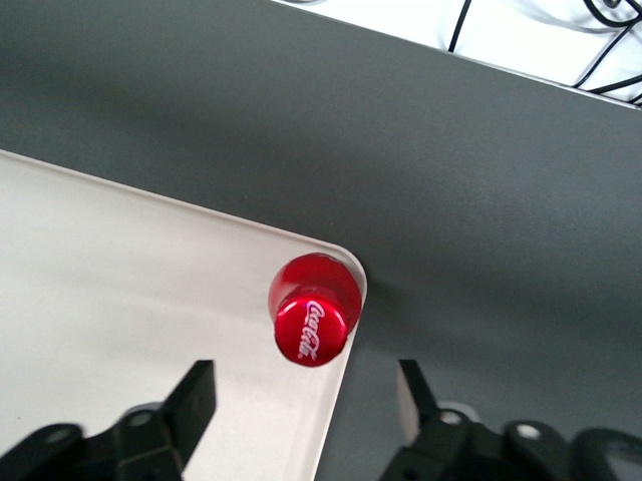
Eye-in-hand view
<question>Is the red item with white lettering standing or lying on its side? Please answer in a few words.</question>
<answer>Standing upright</answer>
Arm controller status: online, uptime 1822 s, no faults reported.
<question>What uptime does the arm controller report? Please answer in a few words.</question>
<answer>1822 s</answer>
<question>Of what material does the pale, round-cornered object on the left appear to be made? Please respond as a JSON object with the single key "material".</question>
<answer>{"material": "plastic"}</answer>
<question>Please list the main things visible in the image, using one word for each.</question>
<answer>Bottle, tray, gripper, cables</answer>
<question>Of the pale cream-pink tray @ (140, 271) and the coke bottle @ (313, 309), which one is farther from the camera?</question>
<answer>The pale cream-pink tray.</answer>
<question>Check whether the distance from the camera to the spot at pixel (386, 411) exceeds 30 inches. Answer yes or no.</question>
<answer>No.</answer>
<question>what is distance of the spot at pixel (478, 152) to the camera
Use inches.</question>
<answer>12.9 inches.</answer>
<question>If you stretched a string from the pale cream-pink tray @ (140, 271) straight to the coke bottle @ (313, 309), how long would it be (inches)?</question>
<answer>8.5 inches.</answer>
